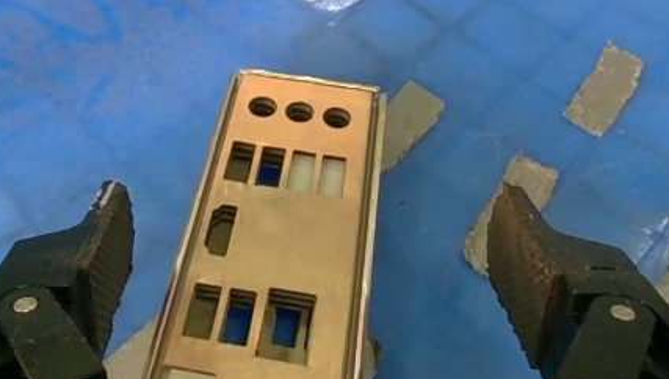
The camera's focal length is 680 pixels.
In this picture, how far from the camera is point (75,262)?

122 millimeters

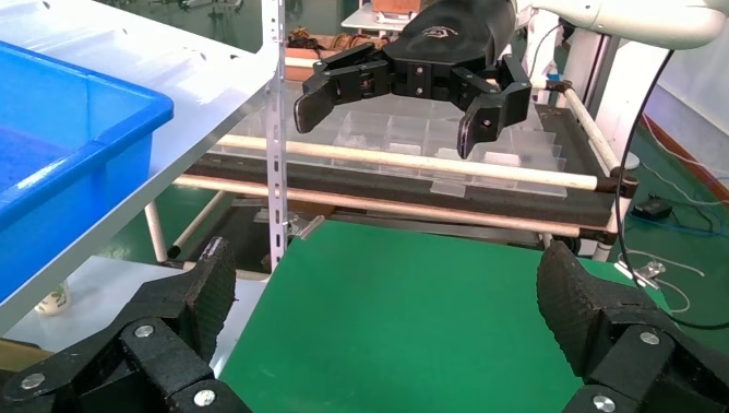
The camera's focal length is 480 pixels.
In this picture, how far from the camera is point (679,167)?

3025 millimeters

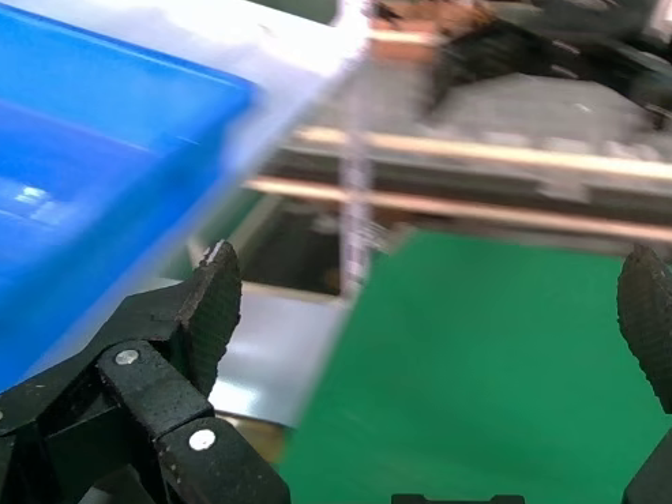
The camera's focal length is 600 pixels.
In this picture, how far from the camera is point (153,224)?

315 millimeters

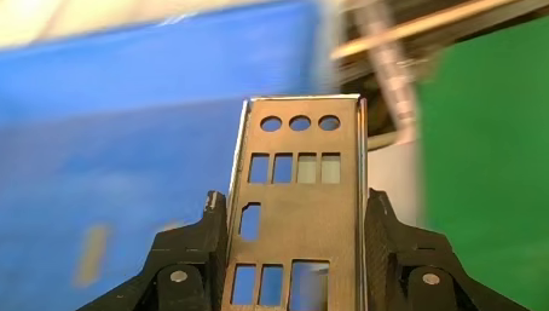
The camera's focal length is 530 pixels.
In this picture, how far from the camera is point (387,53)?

703 millimeters

